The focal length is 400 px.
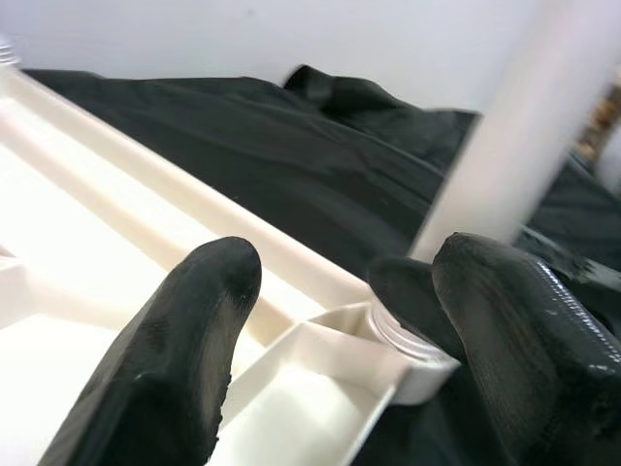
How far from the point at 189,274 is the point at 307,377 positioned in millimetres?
122

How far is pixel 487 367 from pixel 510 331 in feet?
0.04

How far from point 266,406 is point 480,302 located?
117 millimetres

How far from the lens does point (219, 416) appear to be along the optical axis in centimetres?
7.5

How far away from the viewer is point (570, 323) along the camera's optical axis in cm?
6.1

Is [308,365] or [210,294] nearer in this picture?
[210,294]

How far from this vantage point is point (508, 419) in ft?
0.22

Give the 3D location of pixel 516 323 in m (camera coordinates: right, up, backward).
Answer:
(0.034, -0.015, -0.065)

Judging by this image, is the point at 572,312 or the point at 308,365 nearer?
the point at 572,312

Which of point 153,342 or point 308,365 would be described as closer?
point 153,342

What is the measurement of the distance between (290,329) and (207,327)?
0.379 feet

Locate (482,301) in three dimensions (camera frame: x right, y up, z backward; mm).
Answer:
(32, -13, -75)

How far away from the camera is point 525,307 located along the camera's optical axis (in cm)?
6.5

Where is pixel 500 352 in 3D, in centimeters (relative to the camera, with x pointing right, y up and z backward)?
(3.3, -2.1, -6.9)

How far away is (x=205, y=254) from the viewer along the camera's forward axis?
0.08m

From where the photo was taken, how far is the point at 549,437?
5.9 cm

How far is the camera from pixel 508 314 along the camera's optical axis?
67 millimetres

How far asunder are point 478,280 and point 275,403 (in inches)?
4.65

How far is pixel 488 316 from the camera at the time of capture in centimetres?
7.3

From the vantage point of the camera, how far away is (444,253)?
9.7cm

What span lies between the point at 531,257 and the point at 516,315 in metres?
0.02
